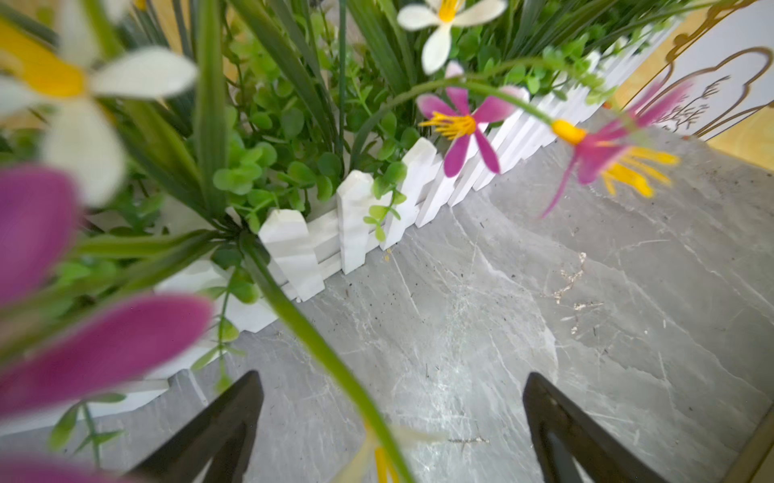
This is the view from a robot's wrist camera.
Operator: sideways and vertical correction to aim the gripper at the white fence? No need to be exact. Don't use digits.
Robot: Left: forty-nine millimetres, up: four millimetres.
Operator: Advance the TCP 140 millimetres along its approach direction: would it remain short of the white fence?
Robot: Nope.
